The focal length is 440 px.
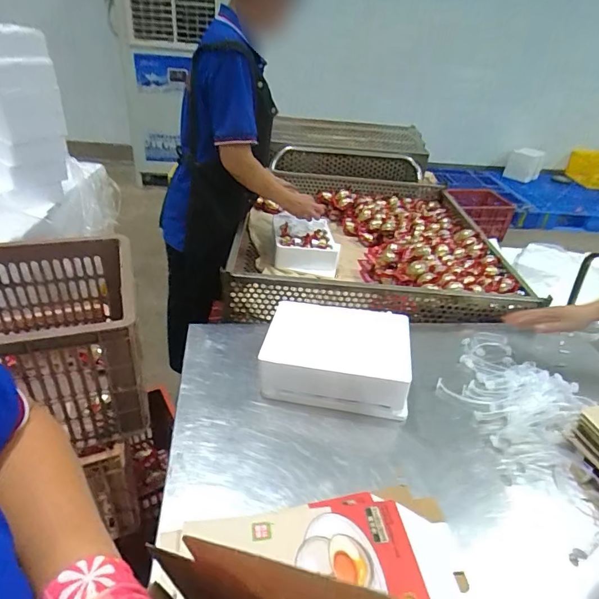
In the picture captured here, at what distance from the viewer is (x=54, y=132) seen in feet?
5.102

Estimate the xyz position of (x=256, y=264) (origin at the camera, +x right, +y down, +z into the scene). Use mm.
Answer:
(-140, -112, 1423)

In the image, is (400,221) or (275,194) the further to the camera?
(400,221)

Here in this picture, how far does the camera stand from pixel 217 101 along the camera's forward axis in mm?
1096

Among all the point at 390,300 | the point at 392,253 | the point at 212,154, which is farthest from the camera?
the point at 392,253

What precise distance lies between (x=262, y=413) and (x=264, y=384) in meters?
0.052

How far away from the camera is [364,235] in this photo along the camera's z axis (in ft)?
5.403

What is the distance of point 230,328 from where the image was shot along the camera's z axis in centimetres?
94.8

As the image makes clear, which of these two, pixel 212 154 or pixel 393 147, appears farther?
pixel 393 147

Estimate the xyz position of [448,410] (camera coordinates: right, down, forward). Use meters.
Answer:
(0.277, 0.207, 0.818)

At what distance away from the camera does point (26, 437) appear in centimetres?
33.3

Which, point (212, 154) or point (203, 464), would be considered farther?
point (212, 154)

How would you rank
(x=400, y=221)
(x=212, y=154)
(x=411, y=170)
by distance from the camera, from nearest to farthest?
(x=212, y=154) → (x=400, y=221) → (x=411, y=170)

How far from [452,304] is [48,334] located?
2.820ft

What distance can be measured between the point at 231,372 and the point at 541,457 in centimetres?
55.7

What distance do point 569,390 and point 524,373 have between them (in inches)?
3.19

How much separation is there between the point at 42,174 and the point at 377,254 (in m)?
1.284

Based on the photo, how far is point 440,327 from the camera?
1.063 m

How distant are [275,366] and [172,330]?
848mm

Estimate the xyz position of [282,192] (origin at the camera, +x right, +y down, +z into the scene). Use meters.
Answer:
(-0.051, -0.321, 1.316)

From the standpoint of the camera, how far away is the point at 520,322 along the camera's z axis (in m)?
0.923

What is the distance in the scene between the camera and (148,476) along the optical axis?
1160mm

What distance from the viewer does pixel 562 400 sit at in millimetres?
801
